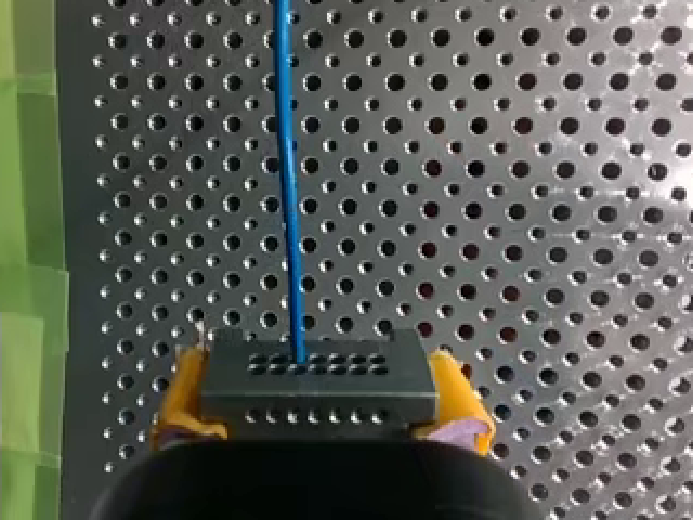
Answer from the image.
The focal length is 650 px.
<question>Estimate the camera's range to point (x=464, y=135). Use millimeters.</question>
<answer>Maybe 316mm.</answer>
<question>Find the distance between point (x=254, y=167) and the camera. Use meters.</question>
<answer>About 0.329m from the camera.</answer>
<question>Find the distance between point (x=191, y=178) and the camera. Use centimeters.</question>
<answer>It's about 33.3cm away.</answer>
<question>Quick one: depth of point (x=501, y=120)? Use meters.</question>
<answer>Maybe 0.314m.</answer>
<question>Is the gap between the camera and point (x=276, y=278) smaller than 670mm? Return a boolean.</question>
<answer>True</answer>
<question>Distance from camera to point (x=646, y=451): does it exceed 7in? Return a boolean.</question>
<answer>True</answer>
